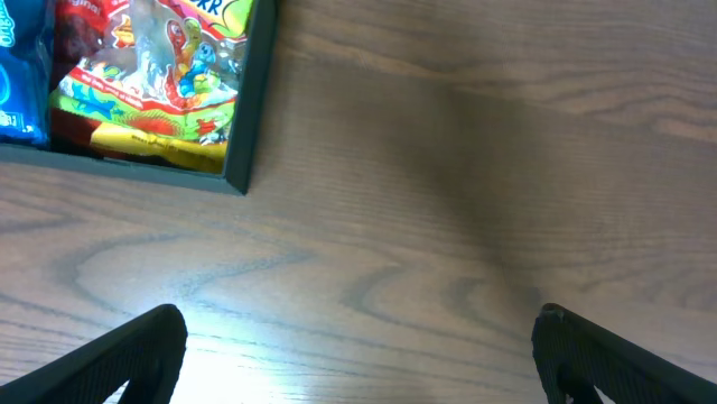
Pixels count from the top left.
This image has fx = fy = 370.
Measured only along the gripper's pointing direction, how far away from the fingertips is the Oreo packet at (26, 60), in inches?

6.9 in

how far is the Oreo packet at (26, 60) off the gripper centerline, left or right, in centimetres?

left by 21.4 cm

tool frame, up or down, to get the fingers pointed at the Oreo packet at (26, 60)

up

